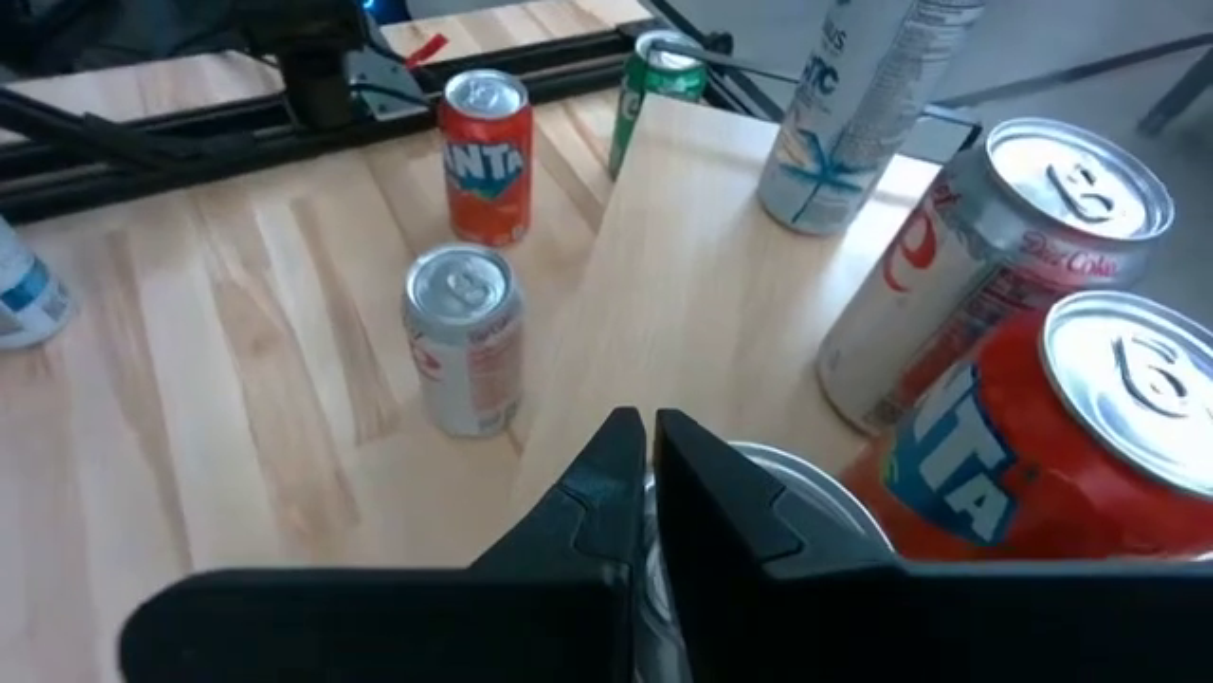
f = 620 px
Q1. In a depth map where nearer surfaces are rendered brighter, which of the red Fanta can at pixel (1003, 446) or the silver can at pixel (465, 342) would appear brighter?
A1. the red Fanta can

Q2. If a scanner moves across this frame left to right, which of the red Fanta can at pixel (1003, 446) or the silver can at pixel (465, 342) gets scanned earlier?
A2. the silver can

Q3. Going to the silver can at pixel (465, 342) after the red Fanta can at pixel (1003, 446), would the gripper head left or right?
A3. left

